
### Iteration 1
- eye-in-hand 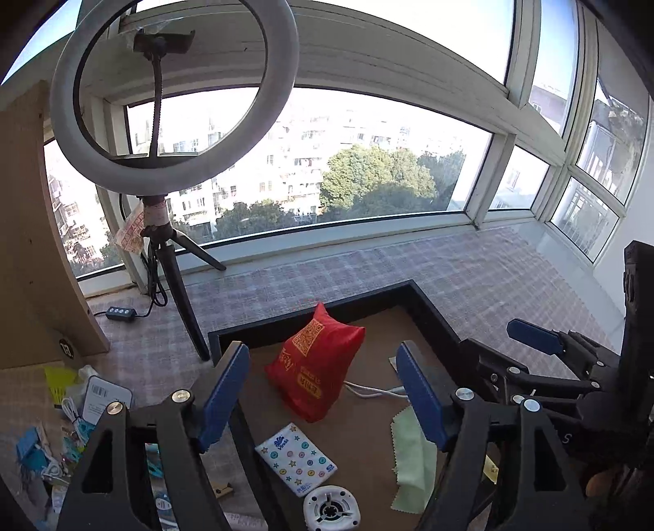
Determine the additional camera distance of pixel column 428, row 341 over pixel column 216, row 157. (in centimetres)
15.3 centimeters
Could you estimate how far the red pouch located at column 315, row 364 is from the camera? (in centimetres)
25.2 centimeters
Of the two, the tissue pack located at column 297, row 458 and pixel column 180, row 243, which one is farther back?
pixel column 180, row 243
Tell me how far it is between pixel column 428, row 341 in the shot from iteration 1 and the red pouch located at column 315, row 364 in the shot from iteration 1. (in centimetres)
21.0 centimeters

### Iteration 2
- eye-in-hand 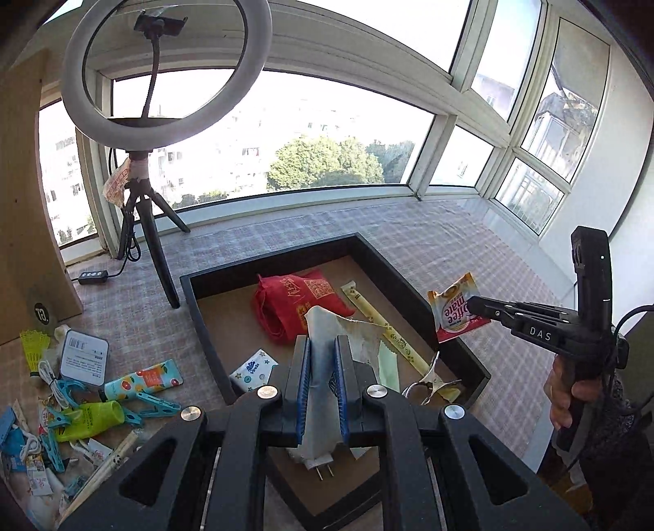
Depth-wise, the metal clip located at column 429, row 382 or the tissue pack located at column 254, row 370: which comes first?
the tissue pack
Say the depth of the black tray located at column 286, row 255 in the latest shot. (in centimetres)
39.3 centimeters
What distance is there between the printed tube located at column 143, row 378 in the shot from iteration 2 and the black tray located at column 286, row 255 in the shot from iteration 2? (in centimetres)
27.6 centimeters
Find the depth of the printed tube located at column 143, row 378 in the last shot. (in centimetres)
22.3 centimeters
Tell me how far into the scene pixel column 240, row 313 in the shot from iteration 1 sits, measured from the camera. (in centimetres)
37.3 centimeters
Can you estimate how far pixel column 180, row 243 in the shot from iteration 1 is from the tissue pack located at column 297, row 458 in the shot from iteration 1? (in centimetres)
29.3 centimeters
